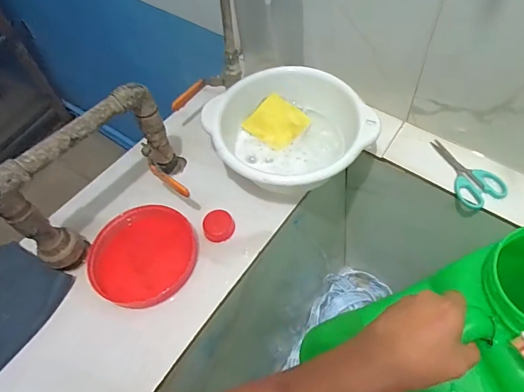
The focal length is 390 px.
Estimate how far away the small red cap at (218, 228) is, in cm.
50.8
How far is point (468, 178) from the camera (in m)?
0.554
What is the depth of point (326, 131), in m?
0.504
